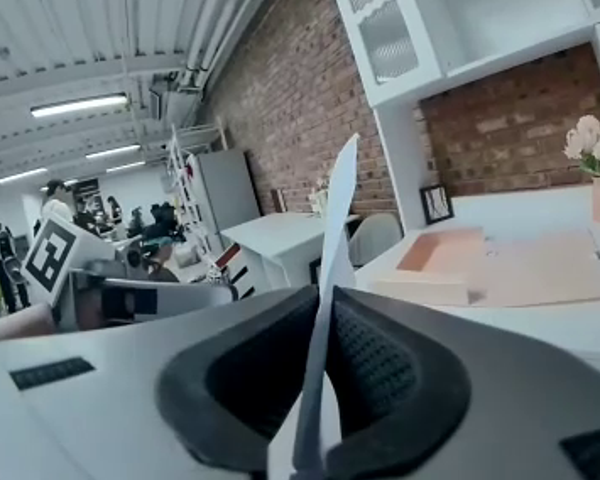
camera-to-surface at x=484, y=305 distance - 464 mm
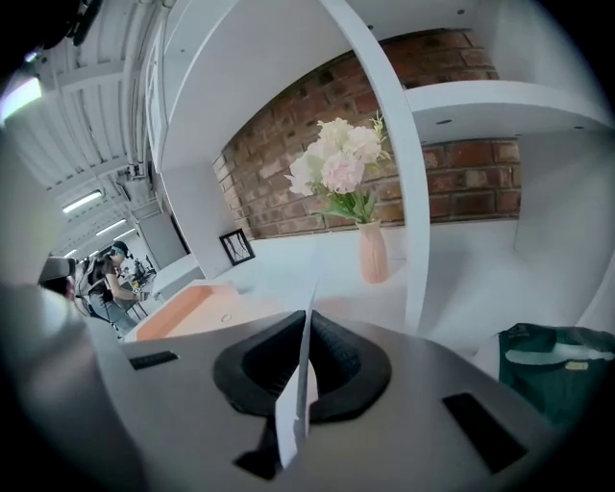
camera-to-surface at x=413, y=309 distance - 115 mm
